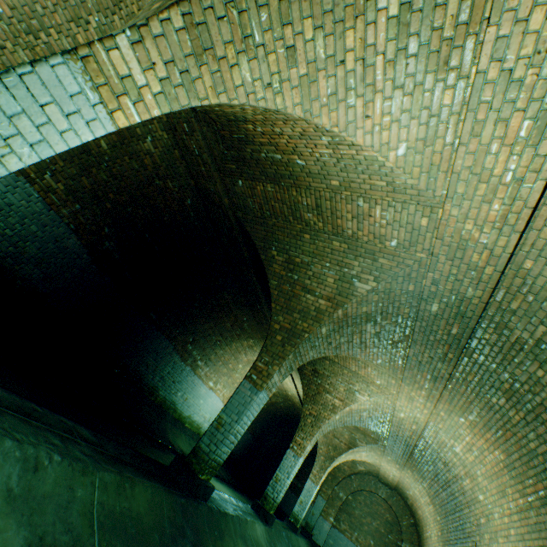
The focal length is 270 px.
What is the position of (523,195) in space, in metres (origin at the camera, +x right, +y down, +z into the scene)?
(2.56, -0.80, 2.80)

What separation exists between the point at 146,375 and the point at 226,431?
5.64 metres

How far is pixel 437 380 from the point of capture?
19.0ft

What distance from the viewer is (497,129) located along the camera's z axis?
2.58m

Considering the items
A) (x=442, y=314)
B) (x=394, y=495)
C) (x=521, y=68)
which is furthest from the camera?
(x=394, y=495)

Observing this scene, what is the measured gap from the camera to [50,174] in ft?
18.5

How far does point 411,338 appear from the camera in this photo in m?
5.38

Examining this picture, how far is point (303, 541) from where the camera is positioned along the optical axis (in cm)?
1167

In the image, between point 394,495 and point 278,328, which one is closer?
point 278,328

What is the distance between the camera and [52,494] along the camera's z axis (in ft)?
6.59

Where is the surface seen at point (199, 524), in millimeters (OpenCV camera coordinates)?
(-1045, 3547, 3867)

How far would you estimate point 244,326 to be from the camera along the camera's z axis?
1069 centimetres

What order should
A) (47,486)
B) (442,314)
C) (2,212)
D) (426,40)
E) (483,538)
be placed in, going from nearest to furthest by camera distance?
(47,486) < (426,40) < (442,314) < (2,212) < (483,538)

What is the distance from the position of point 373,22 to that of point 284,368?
5150mm

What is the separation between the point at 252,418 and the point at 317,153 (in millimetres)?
4671

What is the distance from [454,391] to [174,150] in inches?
312

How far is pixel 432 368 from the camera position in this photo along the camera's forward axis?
18.4 feet

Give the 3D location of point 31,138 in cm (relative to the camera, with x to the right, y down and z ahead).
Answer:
(-148, -83, 167)

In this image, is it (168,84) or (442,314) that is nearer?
(168,84)

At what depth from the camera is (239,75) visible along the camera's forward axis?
2.46m

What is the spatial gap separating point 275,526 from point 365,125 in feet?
35.9

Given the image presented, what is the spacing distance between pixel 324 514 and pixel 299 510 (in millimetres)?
4768

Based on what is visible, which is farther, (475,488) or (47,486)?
(475,488)
